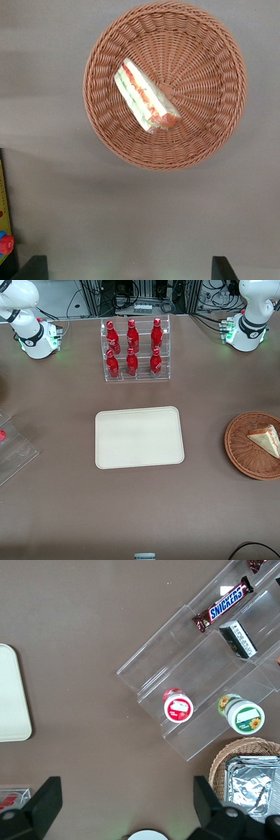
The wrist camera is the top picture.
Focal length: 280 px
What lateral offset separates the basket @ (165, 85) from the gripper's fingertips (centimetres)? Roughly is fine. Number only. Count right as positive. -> 4
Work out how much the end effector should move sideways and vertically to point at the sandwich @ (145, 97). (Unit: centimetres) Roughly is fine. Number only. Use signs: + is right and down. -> 0, -12
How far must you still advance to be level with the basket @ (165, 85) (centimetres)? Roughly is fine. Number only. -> 39
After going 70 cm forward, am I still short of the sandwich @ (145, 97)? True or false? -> False.
